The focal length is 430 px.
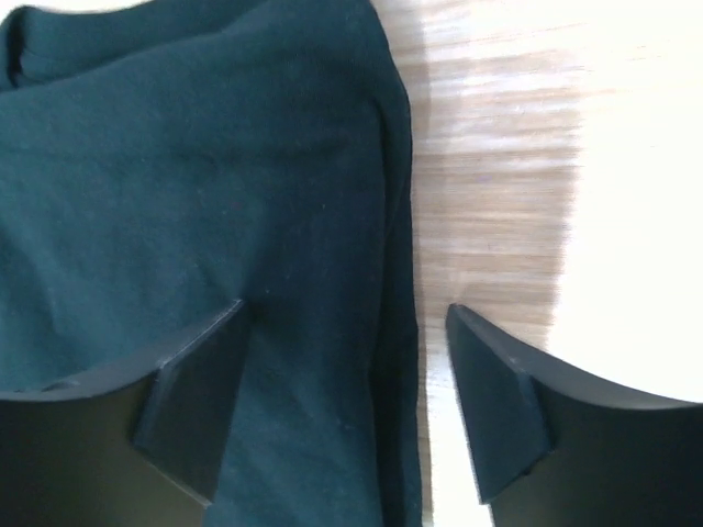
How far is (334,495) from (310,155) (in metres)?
0.122

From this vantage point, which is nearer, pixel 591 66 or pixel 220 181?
pixel 591 66

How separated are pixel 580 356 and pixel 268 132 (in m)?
0.124

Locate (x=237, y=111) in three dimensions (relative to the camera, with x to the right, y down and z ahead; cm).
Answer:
(-3.8, -4.9, 13.9)

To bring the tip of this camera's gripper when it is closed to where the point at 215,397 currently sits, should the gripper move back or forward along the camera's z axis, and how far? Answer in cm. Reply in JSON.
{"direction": "back", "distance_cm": 3.3}

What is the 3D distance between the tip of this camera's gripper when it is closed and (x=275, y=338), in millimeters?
27

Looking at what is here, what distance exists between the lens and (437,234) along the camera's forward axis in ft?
0.480

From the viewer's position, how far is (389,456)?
0.157 metres

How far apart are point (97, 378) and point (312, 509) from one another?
4.47 inches

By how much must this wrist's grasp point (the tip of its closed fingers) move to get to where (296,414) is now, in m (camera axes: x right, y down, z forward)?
(-0.018, 0.037, 0.007)

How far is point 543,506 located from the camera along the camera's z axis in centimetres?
7.9

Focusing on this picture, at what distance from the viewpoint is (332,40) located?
128 mm

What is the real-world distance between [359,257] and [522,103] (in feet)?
0.223

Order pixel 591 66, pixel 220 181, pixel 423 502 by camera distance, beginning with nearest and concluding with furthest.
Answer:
pixel 591 66 < pixel 220 181 < pixel 423 502

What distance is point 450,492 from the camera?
0.552 ft

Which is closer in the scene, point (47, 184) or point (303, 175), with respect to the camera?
point (303, 175)

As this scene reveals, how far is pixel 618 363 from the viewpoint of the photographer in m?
0.134

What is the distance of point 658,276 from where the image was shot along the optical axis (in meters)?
0.125

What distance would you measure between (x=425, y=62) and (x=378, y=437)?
0.422ft

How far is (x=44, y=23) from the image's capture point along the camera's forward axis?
0.176 meters

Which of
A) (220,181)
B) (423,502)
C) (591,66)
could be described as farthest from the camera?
(423,502)

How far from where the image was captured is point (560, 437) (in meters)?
0.070

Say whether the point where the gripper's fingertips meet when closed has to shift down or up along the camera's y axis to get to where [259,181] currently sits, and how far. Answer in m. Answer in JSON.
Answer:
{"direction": "up", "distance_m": 0.045}

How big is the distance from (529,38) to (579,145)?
0.034 meters

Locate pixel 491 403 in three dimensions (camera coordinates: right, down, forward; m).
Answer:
(0.034, 0.034, 0.105)

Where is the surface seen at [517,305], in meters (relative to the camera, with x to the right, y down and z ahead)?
(0.054, 0.014, 0.142)

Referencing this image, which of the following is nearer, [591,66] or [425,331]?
[591,66]
